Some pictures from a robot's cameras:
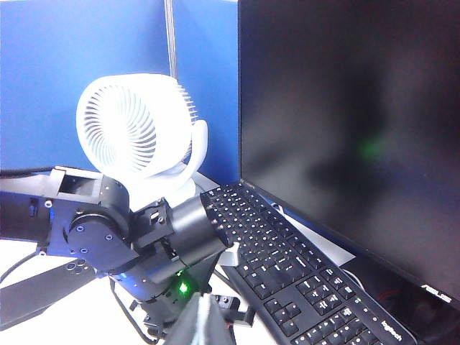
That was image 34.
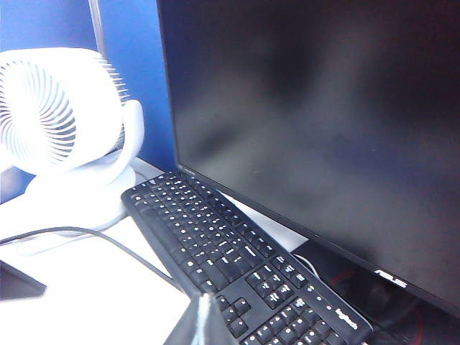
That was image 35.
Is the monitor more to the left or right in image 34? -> right
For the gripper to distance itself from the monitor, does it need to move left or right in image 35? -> left
